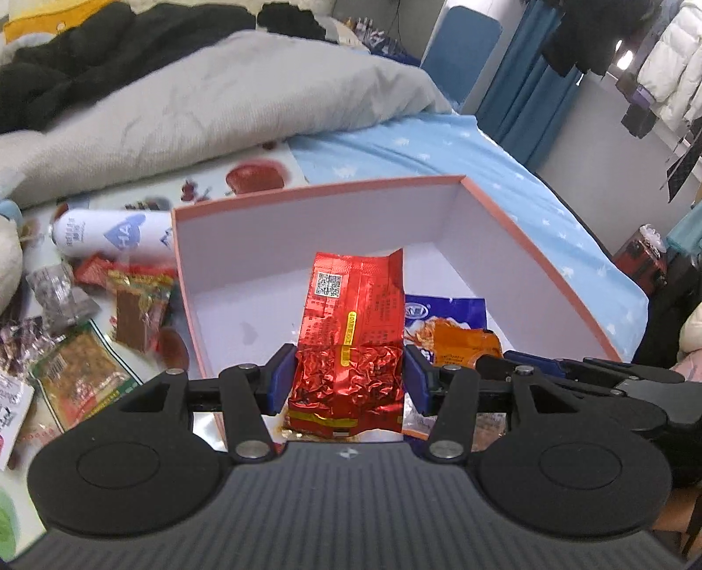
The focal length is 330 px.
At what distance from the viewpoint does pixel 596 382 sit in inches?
6.41

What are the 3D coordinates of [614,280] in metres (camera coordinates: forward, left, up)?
(0.555, -0.586, -0.014)

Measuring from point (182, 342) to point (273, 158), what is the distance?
32.7 centimetres

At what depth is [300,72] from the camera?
1.716 ft

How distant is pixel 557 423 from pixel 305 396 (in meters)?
0.106

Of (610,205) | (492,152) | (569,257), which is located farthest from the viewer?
(610,205)

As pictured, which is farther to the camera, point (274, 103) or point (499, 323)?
point (274, 103)

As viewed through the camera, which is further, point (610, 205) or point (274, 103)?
point (610, 205)

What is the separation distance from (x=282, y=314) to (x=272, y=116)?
312mm

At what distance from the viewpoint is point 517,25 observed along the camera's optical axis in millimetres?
1516

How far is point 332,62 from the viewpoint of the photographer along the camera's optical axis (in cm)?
56.7

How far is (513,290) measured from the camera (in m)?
0.356

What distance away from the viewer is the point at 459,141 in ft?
2.394

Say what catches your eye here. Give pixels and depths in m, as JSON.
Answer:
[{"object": "pink-rimmed white box", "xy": [515, 231], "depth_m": 0.335}, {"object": "red foil packet", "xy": [351, 333], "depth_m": 0.157}, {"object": "white bottle", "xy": [110, 233], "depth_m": 0.276}, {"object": "grey duvet", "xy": [220, 97], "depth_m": 0.440}]

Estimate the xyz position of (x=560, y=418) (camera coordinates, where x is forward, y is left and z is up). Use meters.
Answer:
(0.061, -0.051, -0.034)

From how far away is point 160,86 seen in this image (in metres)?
0.425

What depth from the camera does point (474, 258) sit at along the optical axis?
0.400m

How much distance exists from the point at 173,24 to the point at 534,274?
2.595ft
